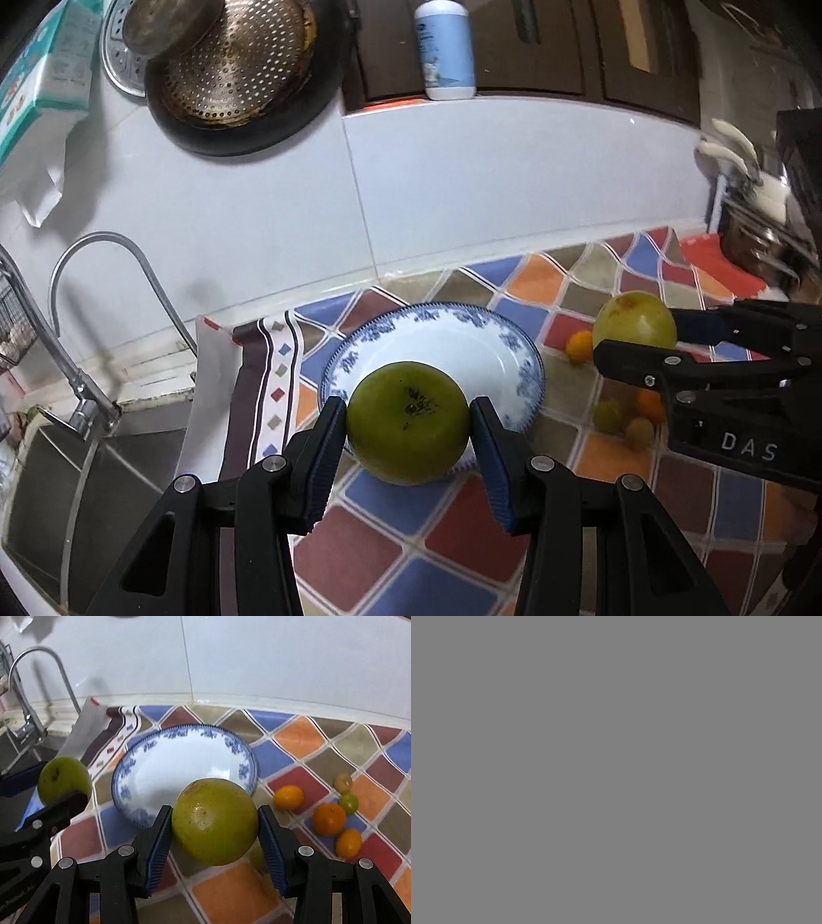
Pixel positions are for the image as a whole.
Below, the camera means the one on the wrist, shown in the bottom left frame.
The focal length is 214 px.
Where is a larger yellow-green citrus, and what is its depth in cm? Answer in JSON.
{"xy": [215, 821], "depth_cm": 9.3}
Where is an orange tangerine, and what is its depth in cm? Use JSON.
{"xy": [329, 819], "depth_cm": 20.8}
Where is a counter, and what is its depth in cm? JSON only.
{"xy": [316, 736], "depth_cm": 33.4}
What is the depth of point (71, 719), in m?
0.509
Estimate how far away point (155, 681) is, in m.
0.395
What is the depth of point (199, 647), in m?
0.328
